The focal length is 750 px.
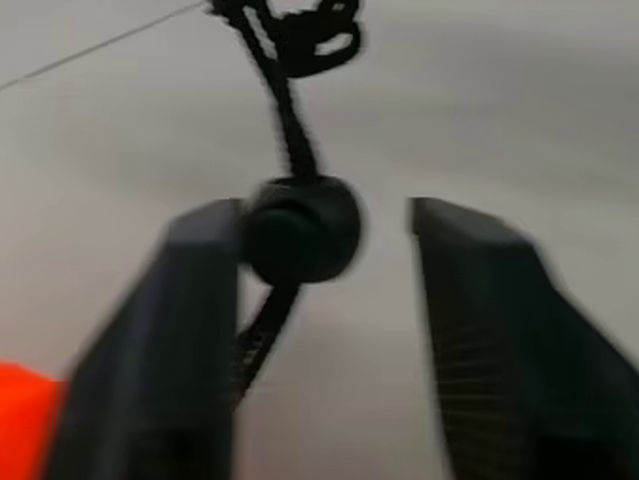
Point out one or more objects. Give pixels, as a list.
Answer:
- round black cord stopper (300,232)
- dark cord (277,84)

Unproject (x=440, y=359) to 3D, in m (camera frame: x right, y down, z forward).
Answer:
(0.015, 0.015, 0.096)

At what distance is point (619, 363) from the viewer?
0.078m

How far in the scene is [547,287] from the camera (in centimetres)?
8.1

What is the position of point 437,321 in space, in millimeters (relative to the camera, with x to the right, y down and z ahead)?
(15, 10, 98)

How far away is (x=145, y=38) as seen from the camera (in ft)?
0.998

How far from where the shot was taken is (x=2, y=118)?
0.258 m

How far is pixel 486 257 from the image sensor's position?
8.4 cm

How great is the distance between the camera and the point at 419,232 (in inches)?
4.07

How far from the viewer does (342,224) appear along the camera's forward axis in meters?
0.111

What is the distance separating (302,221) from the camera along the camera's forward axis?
0.109 meters
